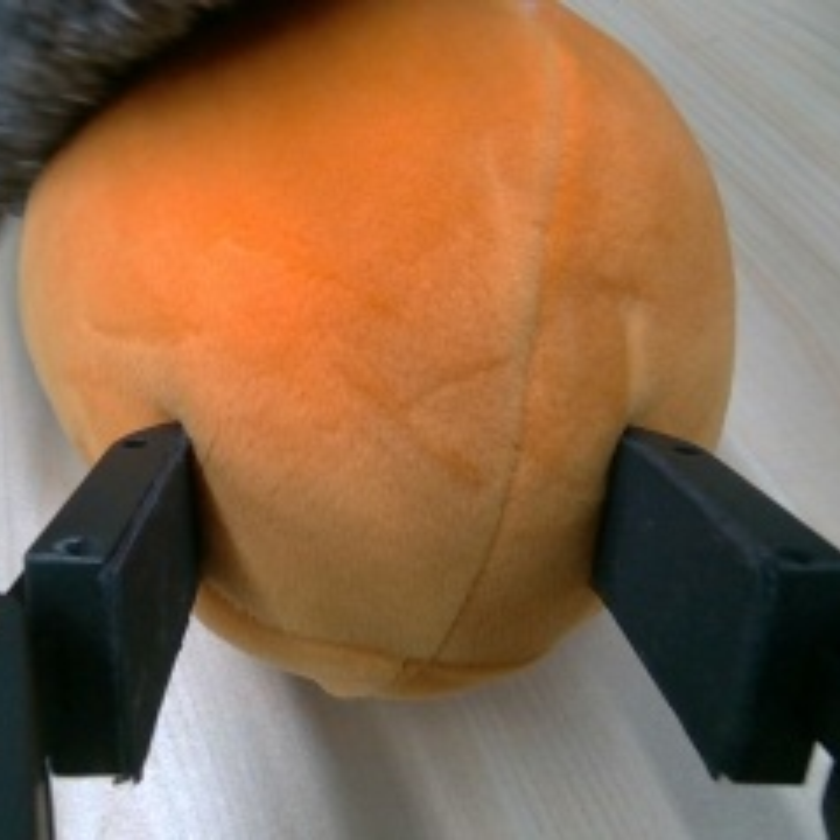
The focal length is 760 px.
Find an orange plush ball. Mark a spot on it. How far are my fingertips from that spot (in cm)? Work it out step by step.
Where the fingertips would meet: pixel (385, 464), depth ≈ 11.2 cm
Orange plush ball: pixel (372, 250), depth ≈ 8.2 cm
Forward = object depth - fingertip depth = 8.2 - 11.2 = -3.0 cm
Right of the fingertips ≈ -0.4 cm
Down from the fingertips ≈ -2.5 cm
Total distance = √(forward² + right² + down²) = √((-3.0)² + (-0.4)² + (-2.5)²) = 3.9 cm
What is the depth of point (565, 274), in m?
0.082
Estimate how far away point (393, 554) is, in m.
0.086
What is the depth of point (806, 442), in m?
0.183
